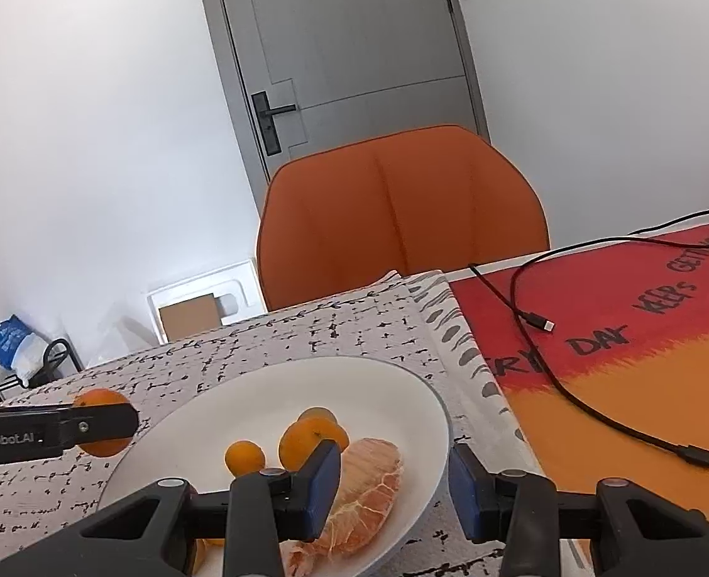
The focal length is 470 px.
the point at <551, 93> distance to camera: 108.4 cm
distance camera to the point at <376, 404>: 27.6 cm
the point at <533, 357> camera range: 32.6 cm
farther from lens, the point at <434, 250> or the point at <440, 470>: The point at <434, 250>
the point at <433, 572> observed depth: 17.8 cm
